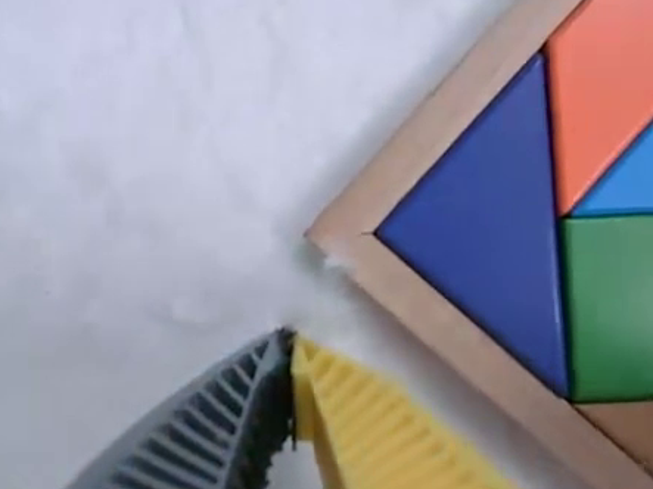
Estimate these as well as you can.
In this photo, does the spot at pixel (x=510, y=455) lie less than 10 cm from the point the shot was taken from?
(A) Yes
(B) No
B
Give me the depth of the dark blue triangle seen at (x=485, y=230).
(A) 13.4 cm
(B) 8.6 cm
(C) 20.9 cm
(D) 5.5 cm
A
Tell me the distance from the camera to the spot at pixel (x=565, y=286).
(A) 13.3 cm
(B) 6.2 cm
A
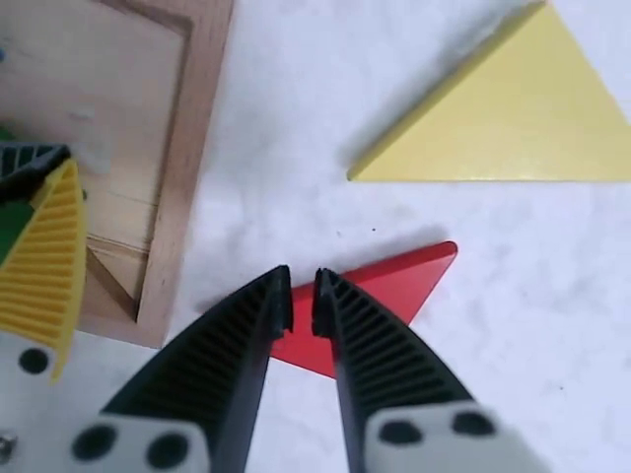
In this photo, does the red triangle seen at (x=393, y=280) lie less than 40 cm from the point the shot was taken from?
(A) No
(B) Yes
B
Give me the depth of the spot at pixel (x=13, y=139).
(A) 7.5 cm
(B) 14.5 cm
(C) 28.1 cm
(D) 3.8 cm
B
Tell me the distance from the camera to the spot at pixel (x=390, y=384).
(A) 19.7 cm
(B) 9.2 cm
B
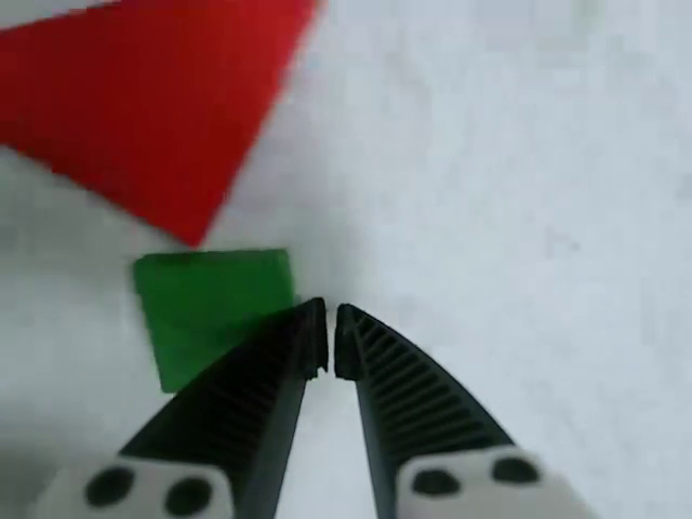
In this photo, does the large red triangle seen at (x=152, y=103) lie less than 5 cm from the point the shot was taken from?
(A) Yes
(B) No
B
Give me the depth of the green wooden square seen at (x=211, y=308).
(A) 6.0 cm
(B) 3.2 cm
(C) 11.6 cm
C
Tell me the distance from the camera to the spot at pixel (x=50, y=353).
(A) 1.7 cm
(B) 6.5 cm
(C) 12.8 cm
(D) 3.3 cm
C
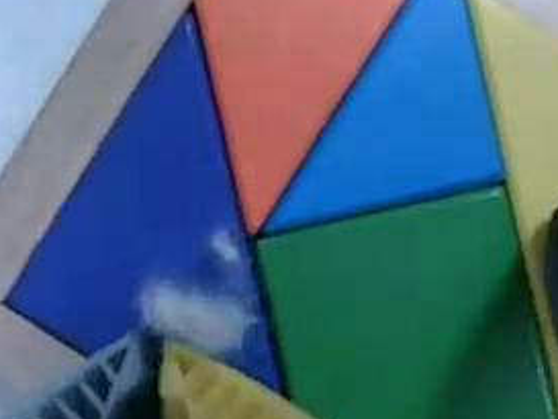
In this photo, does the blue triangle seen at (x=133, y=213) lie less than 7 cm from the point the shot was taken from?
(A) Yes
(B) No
B
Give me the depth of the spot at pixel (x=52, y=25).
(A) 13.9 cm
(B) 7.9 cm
A
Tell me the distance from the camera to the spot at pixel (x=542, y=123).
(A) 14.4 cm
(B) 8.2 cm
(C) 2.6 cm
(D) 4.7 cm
A
